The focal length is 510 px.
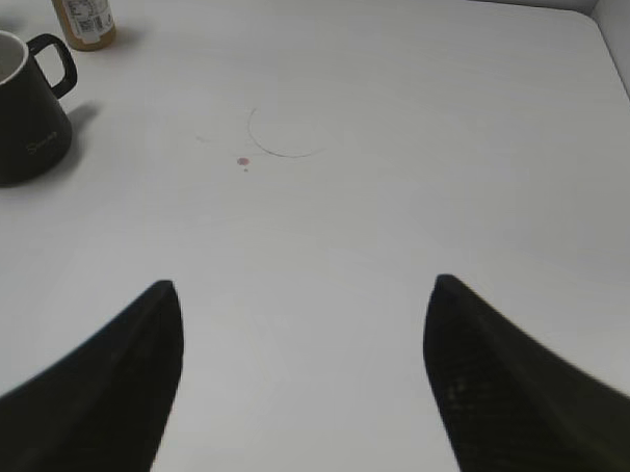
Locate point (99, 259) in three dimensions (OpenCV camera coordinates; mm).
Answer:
(-155, 17, 369)

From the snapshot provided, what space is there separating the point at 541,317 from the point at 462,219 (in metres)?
0.093

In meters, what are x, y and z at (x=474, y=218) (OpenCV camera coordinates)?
(0.127, -0.014, 0.408)

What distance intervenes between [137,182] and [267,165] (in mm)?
106

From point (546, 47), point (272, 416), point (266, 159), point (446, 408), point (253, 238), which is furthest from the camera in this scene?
point (546, 47)

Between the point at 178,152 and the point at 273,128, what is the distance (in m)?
0.087

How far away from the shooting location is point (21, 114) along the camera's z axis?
0.365 metres

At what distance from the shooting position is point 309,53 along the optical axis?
530 millimetres

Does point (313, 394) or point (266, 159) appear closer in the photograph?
point (313, 394)

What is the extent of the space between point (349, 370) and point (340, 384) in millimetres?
11

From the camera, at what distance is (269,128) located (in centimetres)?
45.8

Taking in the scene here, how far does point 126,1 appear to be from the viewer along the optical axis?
0.572m

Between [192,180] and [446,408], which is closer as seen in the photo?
[446,408]

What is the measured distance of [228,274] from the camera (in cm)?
36.6

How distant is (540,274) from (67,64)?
16.44 inches

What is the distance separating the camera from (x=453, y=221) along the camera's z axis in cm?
40.5

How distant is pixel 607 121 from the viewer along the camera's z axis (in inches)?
19.21

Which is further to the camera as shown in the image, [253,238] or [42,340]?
[253,238]

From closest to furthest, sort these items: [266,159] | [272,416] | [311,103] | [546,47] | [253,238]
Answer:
1. [272,416]
2. [253,238]
3. [266,159]
4. [311,103]
5. [546,47]

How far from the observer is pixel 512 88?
1.676ft

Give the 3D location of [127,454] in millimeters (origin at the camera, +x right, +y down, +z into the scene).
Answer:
(-31, 37, 88)

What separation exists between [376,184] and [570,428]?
36.5cm

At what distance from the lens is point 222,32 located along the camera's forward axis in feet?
1.786
